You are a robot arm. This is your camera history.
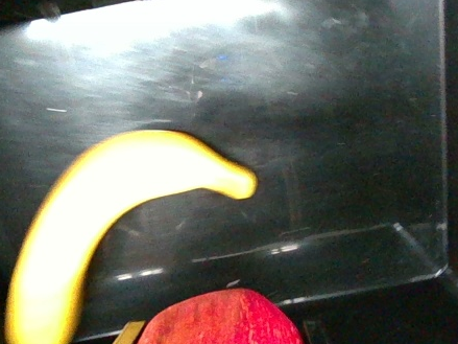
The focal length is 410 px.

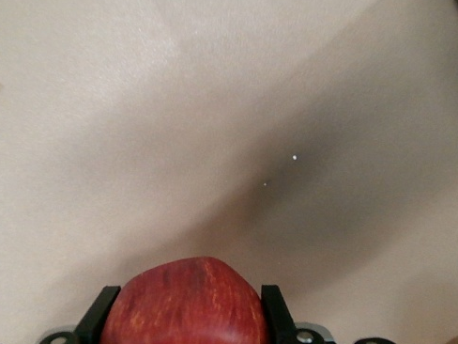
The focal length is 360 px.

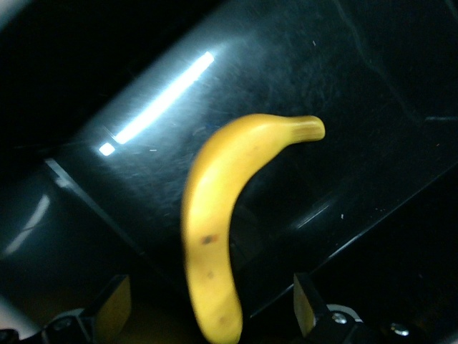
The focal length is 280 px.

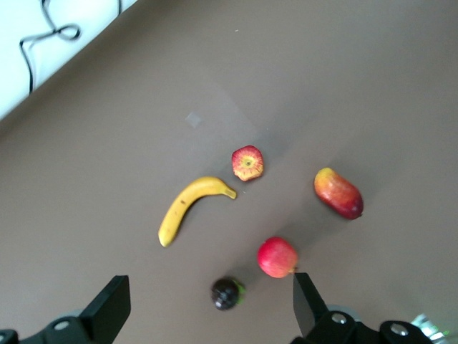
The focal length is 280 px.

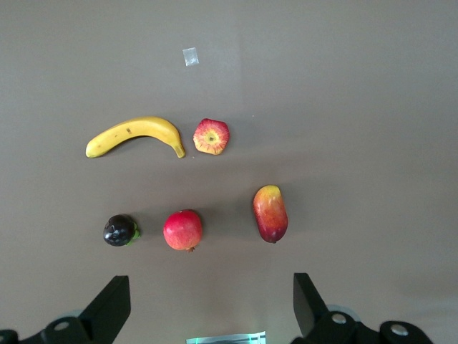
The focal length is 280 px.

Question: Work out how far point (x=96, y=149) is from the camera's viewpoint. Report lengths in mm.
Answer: 523 mm

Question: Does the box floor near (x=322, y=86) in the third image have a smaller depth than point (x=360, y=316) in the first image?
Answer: yes

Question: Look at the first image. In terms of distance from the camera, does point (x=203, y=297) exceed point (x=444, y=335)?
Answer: no

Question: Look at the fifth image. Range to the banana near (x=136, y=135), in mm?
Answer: 516 mm

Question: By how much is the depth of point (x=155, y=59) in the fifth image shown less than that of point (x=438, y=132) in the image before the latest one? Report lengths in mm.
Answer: 78 mm

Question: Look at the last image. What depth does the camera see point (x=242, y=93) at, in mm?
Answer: 533 mm

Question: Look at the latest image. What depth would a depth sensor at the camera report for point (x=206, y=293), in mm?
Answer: 644 mm

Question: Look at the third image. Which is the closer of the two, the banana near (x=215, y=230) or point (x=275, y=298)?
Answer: the banana near (x=215, y=230)

